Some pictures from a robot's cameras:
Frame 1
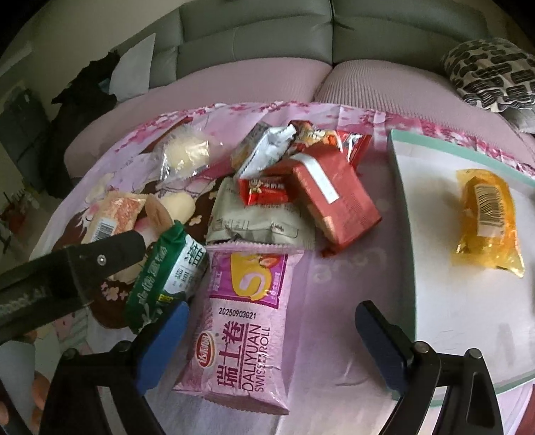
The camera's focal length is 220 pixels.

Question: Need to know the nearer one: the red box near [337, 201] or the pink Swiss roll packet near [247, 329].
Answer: pink Swiss roll packet

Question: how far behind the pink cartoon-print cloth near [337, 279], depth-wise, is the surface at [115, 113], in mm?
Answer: 616

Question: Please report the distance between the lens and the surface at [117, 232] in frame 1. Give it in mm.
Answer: 179

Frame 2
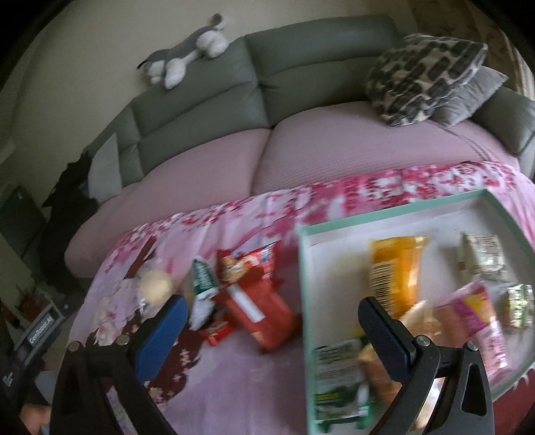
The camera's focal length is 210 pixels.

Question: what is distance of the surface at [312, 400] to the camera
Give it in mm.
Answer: 113

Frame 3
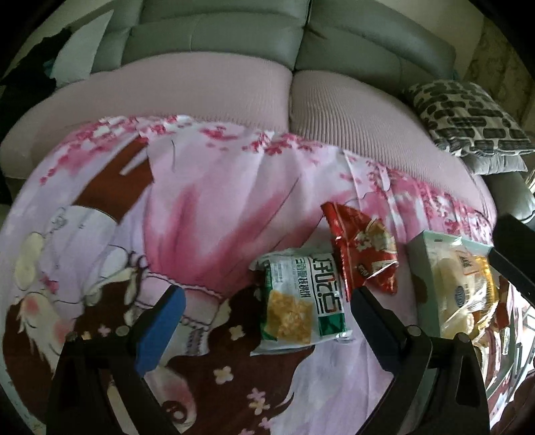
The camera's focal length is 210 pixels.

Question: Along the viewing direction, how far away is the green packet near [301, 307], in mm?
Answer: 115

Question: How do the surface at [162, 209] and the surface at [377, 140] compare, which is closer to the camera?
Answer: surface at [162, 209]

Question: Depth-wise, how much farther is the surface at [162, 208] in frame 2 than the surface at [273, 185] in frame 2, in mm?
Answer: 97

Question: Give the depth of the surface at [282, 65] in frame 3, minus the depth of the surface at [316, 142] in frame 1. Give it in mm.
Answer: 416

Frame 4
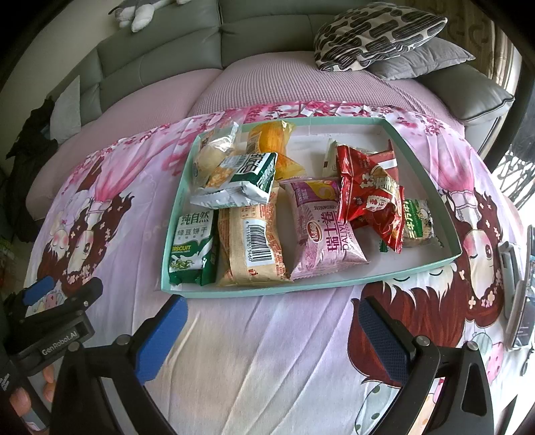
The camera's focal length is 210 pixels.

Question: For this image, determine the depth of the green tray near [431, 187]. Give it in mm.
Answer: 181

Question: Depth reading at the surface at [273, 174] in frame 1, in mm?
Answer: 152

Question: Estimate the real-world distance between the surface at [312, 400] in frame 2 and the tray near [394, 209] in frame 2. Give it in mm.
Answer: 211

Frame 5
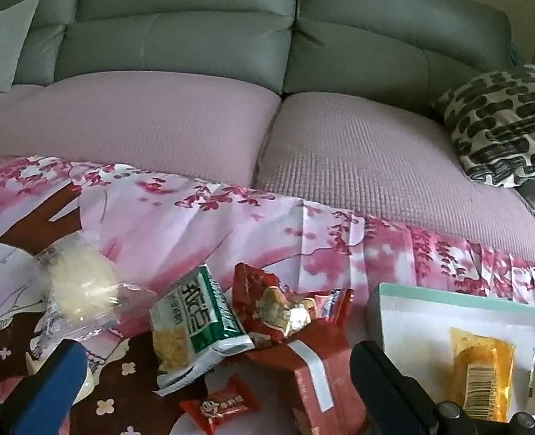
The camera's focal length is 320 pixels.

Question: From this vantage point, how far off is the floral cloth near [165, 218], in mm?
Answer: 291

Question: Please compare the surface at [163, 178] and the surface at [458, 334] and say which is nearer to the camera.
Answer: surface at [458, 334]

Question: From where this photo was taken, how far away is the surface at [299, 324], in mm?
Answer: 182

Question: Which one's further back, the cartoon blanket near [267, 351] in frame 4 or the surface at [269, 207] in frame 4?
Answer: surface at [269, 207] in frame 4

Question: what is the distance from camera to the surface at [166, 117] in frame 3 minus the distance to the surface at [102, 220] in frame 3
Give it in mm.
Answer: 99

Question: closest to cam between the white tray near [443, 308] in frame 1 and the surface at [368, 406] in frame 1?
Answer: surface at [368, 406] in frame 1

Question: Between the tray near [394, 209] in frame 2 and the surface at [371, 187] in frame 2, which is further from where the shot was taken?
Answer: surface at [371, 187] in frame 2

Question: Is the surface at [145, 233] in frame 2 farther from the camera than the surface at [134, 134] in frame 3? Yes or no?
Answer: yes

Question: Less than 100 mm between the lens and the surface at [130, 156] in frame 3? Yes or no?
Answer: no

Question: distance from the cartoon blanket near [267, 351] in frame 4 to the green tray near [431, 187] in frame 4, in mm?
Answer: 246

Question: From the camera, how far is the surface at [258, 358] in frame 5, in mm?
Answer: 156

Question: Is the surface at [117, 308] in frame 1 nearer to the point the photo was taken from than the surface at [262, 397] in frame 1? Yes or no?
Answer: no

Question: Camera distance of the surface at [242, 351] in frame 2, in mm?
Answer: 184

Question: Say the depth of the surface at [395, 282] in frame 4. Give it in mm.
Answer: 164

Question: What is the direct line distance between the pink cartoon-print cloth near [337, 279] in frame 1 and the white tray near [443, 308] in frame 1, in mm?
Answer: 81

